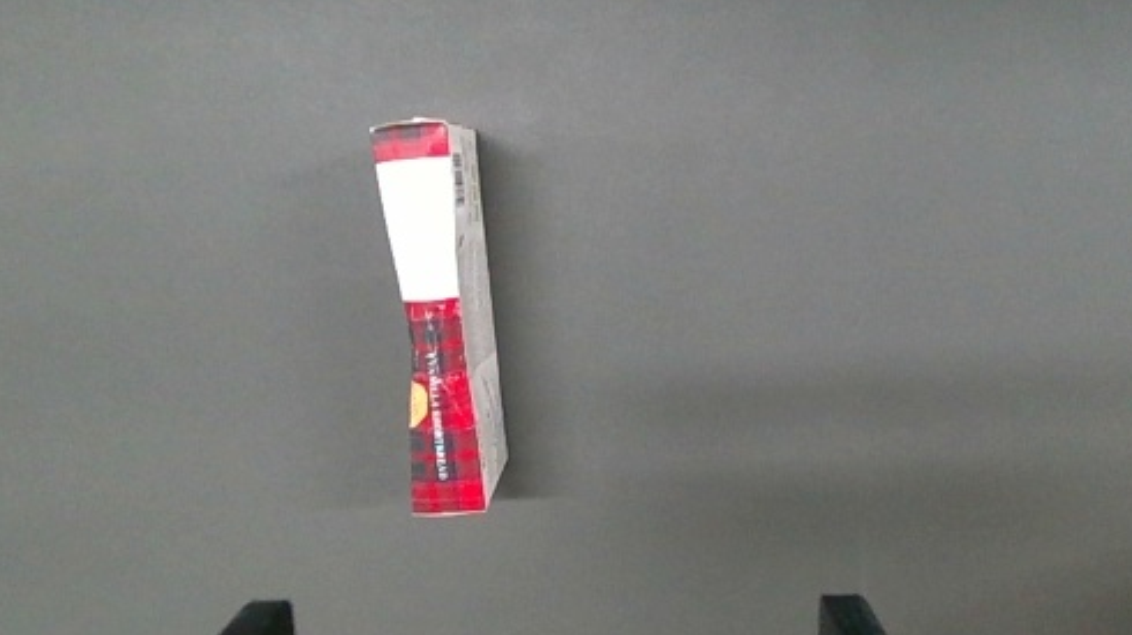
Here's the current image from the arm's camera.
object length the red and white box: 209 mm
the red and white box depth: 440 mm
